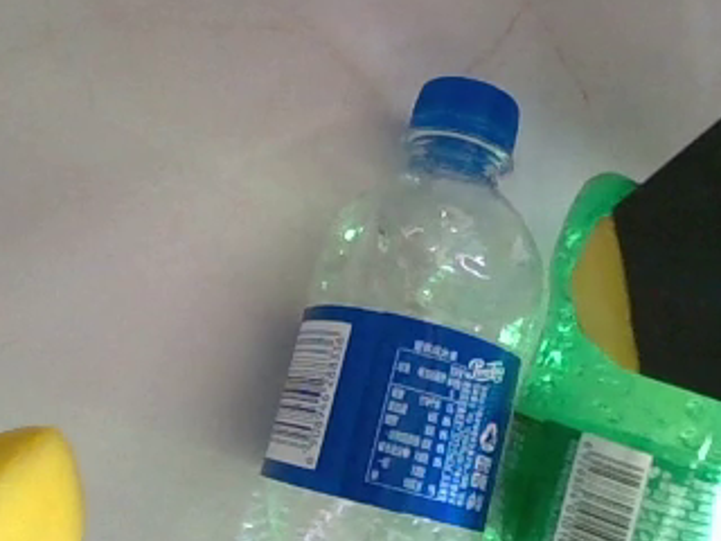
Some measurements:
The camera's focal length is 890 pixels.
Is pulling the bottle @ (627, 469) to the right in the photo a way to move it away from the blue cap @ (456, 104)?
yes
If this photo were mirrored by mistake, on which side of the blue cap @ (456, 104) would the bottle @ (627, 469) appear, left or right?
left
